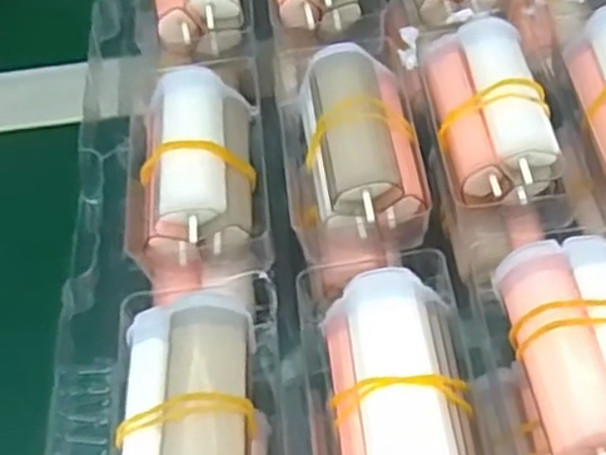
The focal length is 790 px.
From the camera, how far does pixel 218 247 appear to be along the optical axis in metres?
0.262

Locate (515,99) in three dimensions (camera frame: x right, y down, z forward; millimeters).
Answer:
(70, -42, 256)

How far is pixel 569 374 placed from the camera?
198mm

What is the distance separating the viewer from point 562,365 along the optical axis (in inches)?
7.86

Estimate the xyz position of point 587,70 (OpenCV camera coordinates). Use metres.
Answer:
(0.103, -0.057, 0.277)

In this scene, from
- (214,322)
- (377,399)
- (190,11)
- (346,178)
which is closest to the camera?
(377,399)

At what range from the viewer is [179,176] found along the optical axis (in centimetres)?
25.7

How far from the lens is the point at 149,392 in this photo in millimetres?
216

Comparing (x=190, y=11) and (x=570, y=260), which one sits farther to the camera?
(x=190, y=11)

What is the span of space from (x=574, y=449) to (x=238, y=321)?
3.82 inches

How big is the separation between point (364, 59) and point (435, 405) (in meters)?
0.132

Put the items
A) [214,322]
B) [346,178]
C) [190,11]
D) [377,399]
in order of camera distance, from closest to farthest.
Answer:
[377,399], [214,322], [346,178], [190,11]

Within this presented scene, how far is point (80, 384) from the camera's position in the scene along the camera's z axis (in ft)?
0.735

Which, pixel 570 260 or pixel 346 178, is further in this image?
pixel 346 178

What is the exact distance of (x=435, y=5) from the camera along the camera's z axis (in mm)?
313

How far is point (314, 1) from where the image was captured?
1.015ft

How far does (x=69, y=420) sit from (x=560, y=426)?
0.129 meters

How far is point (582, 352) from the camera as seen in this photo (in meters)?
0.199

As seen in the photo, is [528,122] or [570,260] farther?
[528,122]

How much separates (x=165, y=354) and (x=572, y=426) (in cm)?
11.0

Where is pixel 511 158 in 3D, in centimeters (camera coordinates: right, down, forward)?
(6.8, -2.2, 25.0)

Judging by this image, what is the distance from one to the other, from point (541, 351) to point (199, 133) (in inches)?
5.23

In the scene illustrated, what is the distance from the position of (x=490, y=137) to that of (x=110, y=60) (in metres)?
0.176
